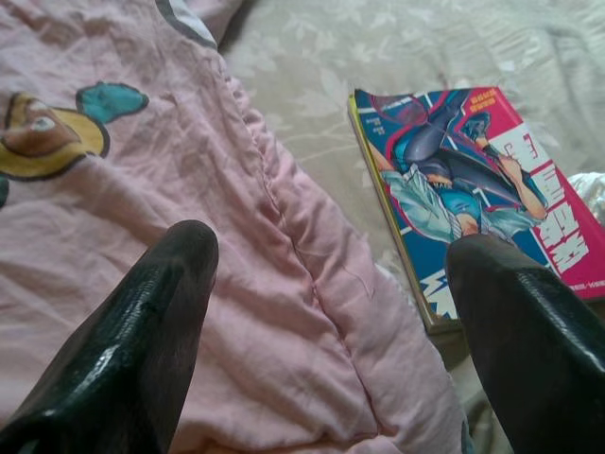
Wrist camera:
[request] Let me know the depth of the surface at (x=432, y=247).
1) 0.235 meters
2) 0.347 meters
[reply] 1) 0.235 meters
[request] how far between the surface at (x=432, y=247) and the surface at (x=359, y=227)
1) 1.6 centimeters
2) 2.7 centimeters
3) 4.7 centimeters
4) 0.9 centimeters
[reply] 3) 4.7 centimeters
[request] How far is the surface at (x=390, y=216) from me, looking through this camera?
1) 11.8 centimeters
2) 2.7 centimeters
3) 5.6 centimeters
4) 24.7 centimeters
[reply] 4) 24.7 centimeters
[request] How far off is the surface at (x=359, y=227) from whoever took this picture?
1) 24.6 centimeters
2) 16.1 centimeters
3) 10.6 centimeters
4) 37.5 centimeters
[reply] 1) 24.6 centimeters
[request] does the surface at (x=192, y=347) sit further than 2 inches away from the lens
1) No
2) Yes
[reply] 2) Yes
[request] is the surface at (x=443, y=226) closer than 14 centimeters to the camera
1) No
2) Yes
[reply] 1) No
